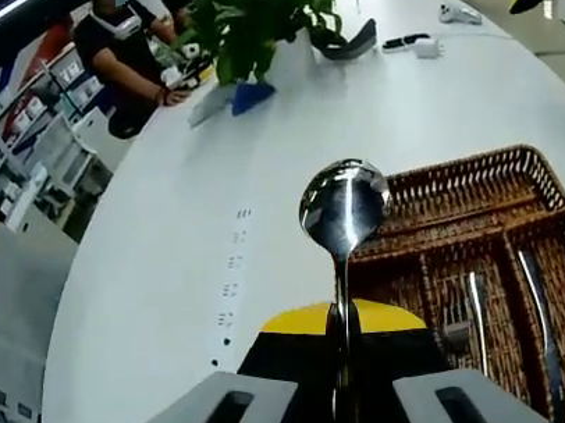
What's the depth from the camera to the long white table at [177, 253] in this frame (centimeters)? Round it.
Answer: Close to 47 centimeters.
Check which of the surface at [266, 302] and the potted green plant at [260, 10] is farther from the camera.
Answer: The potted green plant at [260, 10] is deeper.
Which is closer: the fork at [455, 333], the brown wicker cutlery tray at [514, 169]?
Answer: The fork.
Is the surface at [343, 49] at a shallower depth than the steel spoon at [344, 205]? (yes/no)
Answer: no
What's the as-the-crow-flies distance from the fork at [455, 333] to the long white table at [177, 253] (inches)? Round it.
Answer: About 17 inches apart.
